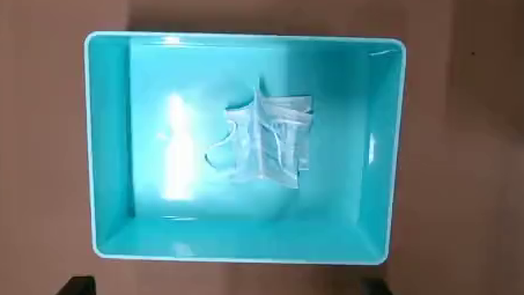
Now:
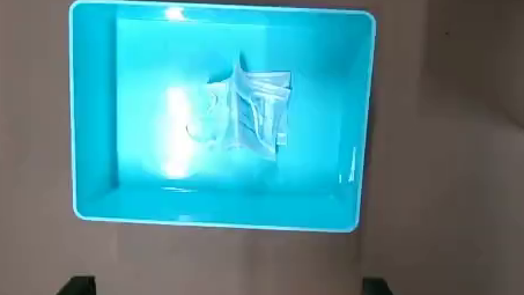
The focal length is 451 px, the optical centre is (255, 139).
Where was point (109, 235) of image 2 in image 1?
[125, 267]
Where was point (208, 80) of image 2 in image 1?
[227, 106]
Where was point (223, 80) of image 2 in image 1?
[243, 107]
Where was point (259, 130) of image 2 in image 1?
[281, 158]
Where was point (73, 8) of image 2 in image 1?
[88, 41]
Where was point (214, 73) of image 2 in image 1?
[233, 99]
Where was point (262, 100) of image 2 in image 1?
[283, 126]
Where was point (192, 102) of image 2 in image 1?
[210, 129]
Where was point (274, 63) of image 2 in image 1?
[295, 86]
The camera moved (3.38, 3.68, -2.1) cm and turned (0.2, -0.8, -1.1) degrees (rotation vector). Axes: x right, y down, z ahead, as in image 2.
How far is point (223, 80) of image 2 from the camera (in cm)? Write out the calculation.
In image 1: (243, 107)
Lens distortion: small
Without the rotation = (243, 107) rotated by (-0.2, 0.8, 1.1) degrees = (250, 108)
Shift in y = 108 − 80 = 28 px
Pixels from centre = 108 − 139 = -31 px
Depth = (focal length × move down − pixels from centre × move ahead) / shift = (451 × 3.68 − (-31) × (-2.1)) / 28 = (1659.68 − 65.1) / 28 = 1594.58 / 28 = 56.9 cm
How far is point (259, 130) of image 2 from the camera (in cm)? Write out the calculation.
In image 1: (281, 158)
Lens distortion: small
Without the rotation = (281, 158) rotated by (-0.2, 0.8, 1.1) degrees = (287, 160)
Shift in y = 160 − 130 = 30 px
Pixels from centre = 160 − 139 = 21 px
Depth = (focal length × move down − pixels from centre × move ahead) / shift = (451 × 3.68 − 21 × (-2.1)) / 30 = (1659.68 − (-44.1)) / 30 = 1703.78 / 30 = 56.8 cm
